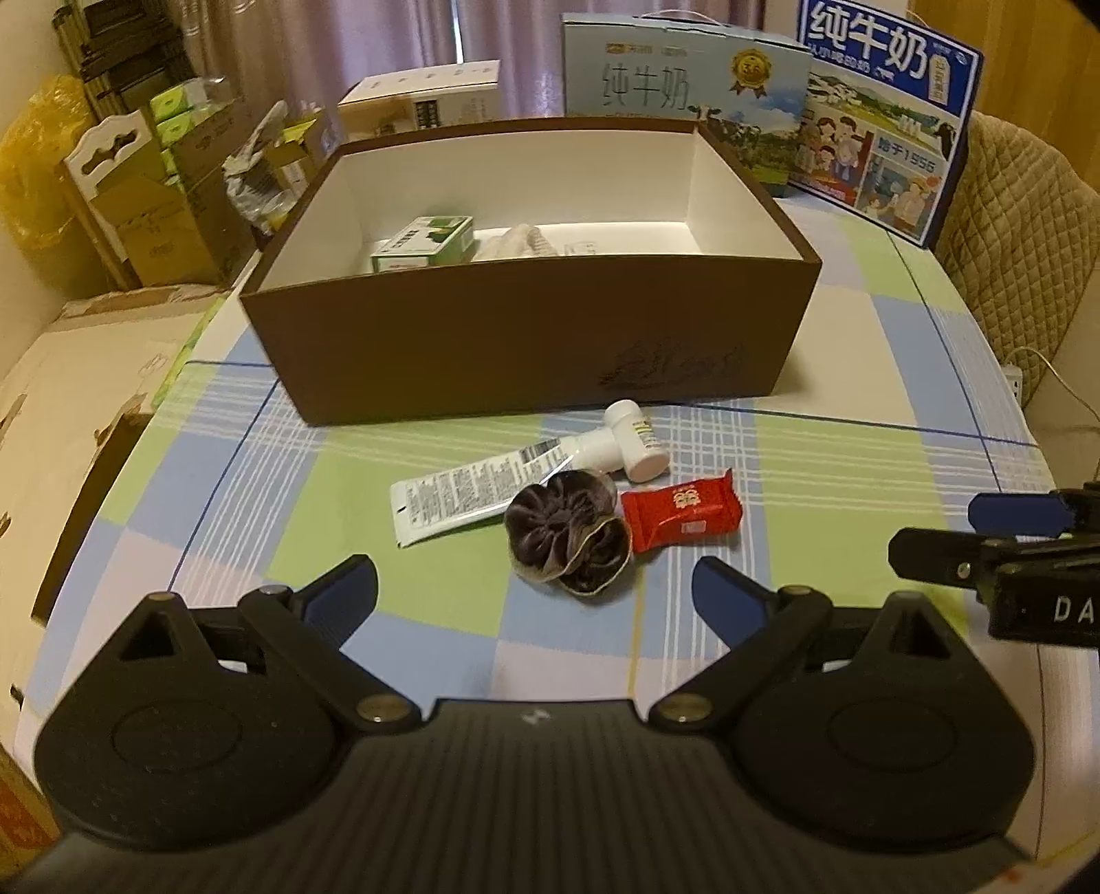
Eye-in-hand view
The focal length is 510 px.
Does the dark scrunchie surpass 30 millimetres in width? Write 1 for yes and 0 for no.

1

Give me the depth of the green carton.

approximately 389 millimetres

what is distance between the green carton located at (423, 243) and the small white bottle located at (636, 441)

approximately 238 millimetres

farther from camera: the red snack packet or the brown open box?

the brown open box

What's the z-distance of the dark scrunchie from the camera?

approximately 246 millimetres

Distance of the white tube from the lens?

approximately 302 millimetres

